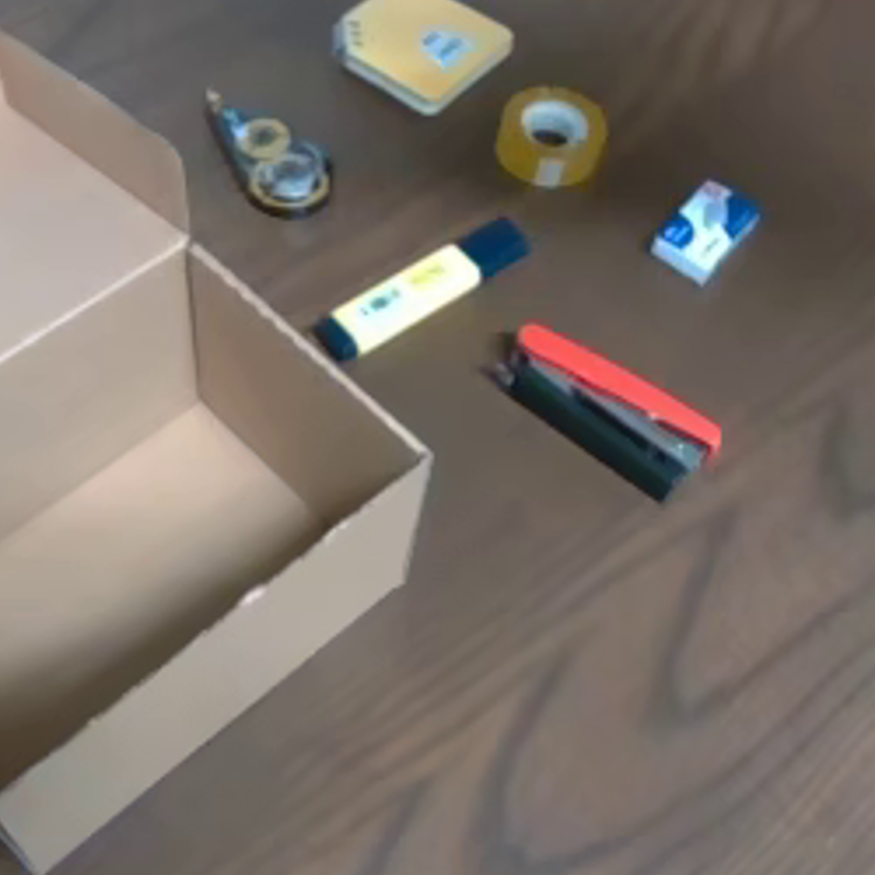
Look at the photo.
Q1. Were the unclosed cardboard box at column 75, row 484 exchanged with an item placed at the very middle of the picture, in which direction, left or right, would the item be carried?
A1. Left

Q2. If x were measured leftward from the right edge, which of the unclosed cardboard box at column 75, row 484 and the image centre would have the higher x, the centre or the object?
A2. The object

